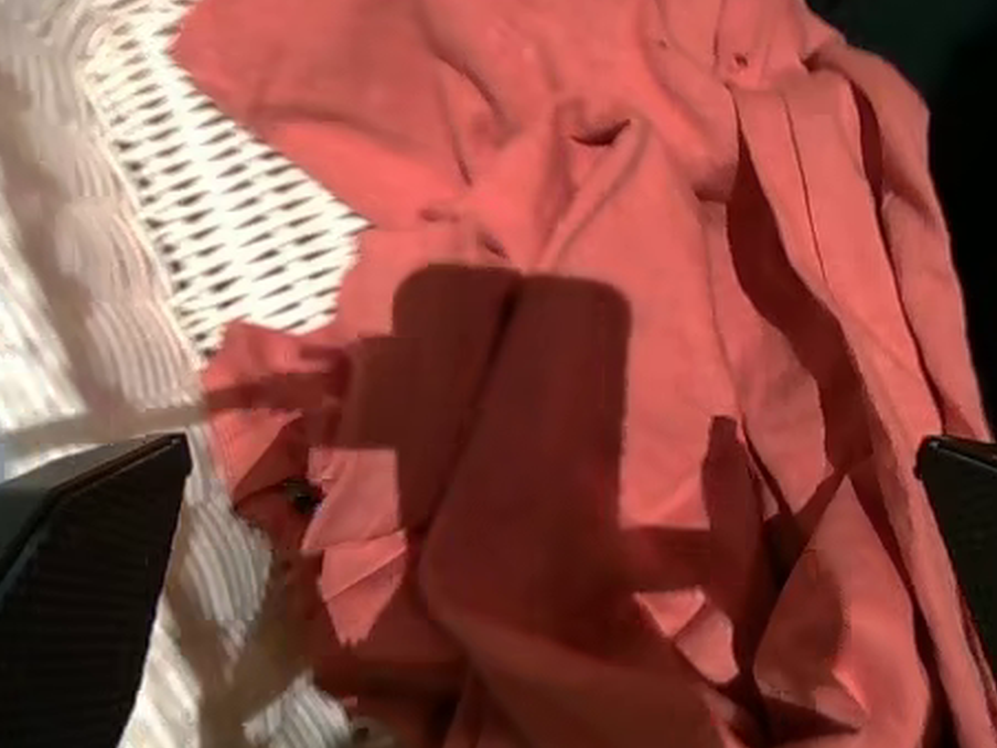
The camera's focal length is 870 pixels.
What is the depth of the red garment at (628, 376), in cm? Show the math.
Physical size ≈ 16.0 cm
Opposite edges: (215, 425), (962, 338)
Apparent size = √((962 - 215)² + (425 - 338)²) = 752 px
Distance = focal length · physical size / apparent size = 870 · 16.0 / 752 = 18.5 cm
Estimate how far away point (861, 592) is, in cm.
15.6
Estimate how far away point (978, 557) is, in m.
0.095
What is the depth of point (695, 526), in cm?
17.6
